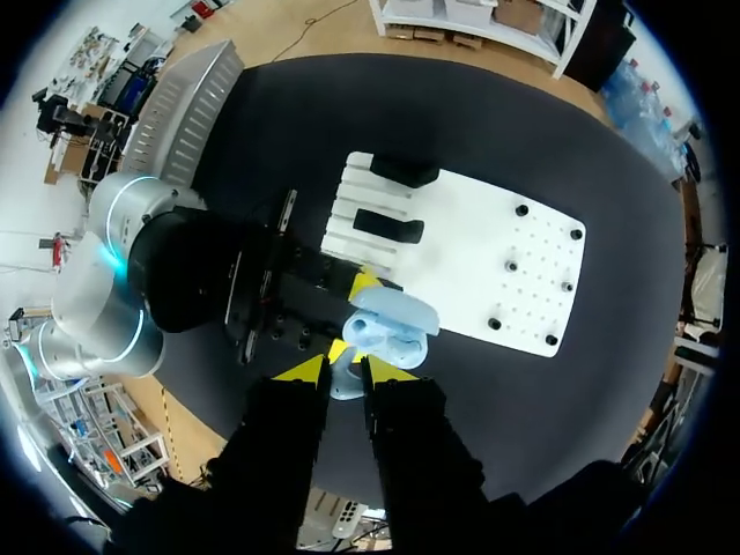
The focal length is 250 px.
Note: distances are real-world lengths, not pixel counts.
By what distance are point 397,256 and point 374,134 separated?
146mm

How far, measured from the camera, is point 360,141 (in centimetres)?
25.9

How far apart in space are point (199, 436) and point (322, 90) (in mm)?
2601

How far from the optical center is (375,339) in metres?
0.133

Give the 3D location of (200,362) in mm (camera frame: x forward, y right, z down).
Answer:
(324, -254, 153)

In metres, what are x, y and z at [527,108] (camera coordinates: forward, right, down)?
(0.203, 0.223, -0.209)

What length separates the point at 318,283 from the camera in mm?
151

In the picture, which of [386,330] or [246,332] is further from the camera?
[246,332]

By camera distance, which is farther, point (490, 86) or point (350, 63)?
point (350, 63)

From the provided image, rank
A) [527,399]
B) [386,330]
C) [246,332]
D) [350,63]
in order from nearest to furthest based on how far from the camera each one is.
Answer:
1. [386,330]
2. [246,332]
3. [527,399]
4. [350,63]

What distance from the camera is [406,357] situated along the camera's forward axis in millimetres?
124

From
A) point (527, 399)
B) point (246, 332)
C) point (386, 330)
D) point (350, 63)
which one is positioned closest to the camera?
point (386, 330)

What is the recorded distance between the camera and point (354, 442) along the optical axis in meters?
0.261

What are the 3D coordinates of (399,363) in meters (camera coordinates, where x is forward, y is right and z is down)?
(0.126, 0.024, 0.052)

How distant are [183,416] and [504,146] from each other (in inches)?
106.65

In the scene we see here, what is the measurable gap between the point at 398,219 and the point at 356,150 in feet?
0.320

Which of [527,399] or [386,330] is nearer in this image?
[386,330]

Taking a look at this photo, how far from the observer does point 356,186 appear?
25.3 cm

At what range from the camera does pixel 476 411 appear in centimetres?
22.3

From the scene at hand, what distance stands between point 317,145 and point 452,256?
8.07 inches

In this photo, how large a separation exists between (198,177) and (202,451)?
8.534 ft

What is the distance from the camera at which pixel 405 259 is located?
0.790 ft

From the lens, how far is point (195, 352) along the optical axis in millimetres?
325
